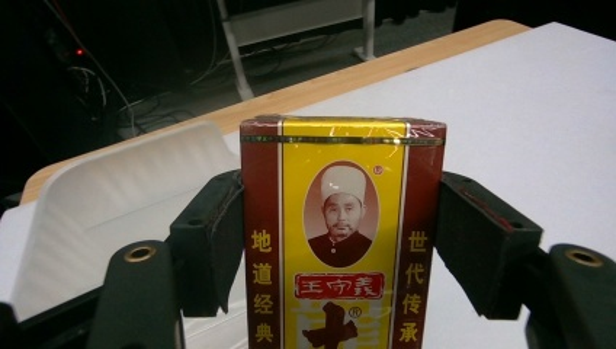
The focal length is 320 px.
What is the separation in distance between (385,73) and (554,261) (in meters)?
0.443

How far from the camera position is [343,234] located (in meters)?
0.091

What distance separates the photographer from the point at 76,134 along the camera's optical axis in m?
1.194

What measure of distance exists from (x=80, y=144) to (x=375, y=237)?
1.446 meters

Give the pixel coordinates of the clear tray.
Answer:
[124,189]

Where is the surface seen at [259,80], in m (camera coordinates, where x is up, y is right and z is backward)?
(0.514, -0.267, -1.723)

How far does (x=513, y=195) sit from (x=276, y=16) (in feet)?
4.610

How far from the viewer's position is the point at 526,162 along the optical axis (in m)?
0.304

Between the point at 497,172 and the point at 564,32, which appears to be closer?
the point at 497,172

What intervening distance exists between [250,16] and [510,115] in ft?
4.294

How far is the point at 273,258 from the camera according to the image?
0.092 metres

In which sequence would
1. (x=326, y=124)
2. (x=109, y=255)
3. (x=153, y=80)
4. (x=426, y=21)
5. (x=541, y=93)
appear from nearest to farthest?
(x=326, y=124)
(x=109, y=255)
(x=541, y=93)
(x=153, y=80)
(x=426, y=21)

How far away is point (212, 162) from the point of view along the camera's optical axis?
10.57 inches

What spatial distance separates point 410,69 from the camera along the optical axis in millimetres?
467

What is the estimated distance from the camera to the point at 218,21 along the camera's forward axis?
1.480 metres

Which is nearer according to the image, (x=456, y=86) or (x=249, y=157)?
(x=249, y=157)

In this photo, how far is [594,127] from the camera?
12.86 inches

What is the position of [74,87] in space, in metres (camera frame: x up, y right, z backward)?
(0.367, -0.987, -1.323)
